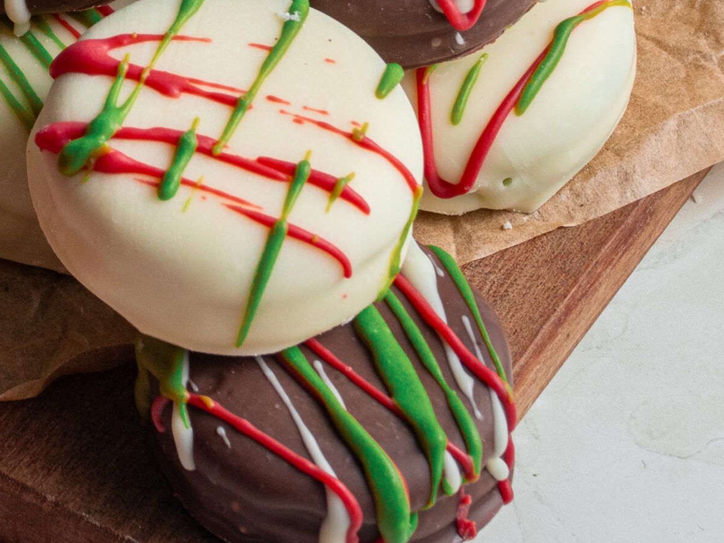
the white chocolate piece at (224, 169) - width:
4 cm
